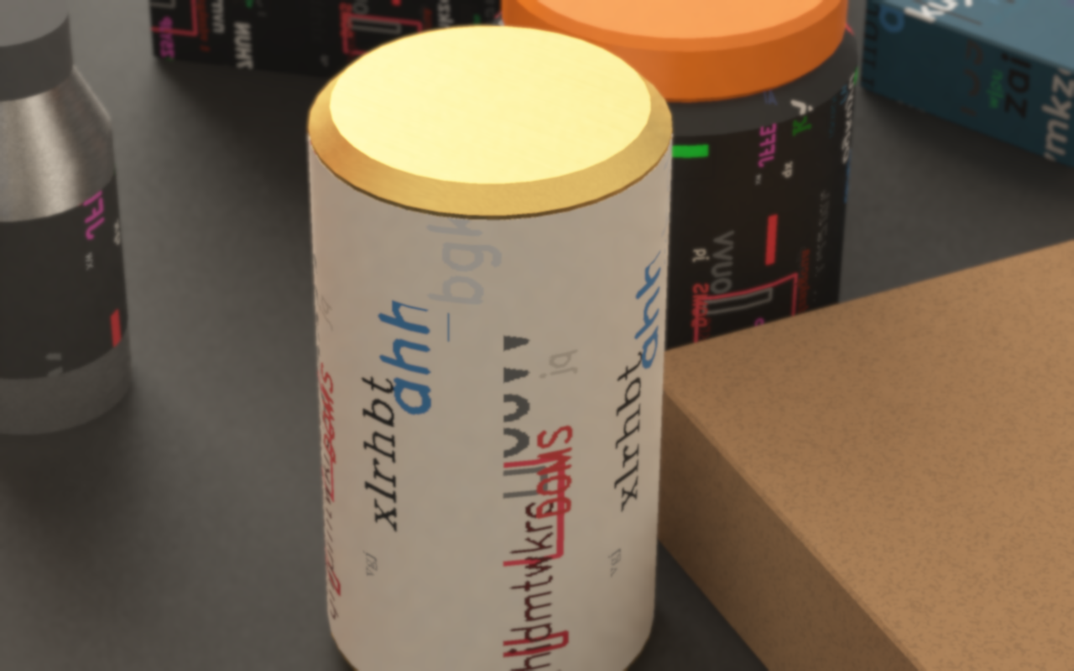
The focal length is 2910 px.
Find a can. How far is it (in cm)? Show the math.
Position in the image: (490, 351)
Endpoints: (317, 348), (663, 348)
Apparent size = 663 − 317 = 346 px
Actual size ≈ 6.5 cm
Distance = focal length × actual size ÷ apparent size = 2910 × 6.5 ÷ 346 = 54.7 cm
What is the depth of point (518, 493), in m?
0.54
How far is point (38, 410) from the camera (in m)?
0.64
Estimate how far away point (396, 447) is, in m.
0.53
